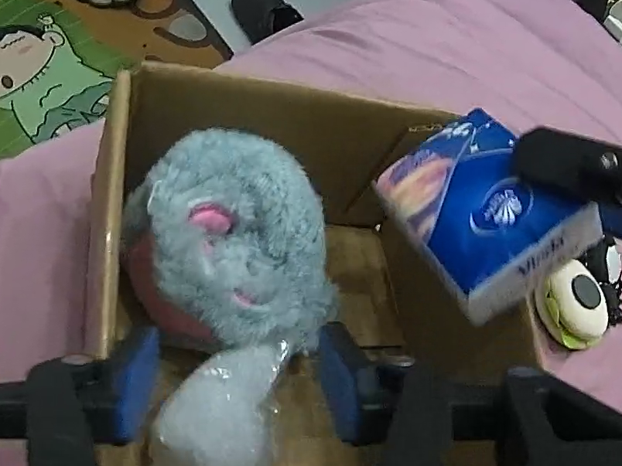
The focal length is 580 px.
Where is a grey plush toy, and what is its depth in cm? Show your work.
Pixel: (223, 229)
Edge pixels: (229, 346), (231, 131)
Span in the image = sqrt((231 - 229)^2 + (346 - 131)^2) = 215 px
Physical span: about 8.0 cm
Distance = focal length * physical span / span in the image = 580 * 8.0 / 215 = 21.6 cm
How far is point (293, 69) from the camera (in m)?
0.372
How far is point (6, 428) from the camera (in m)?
0.089
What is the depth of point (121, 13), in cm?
104.9
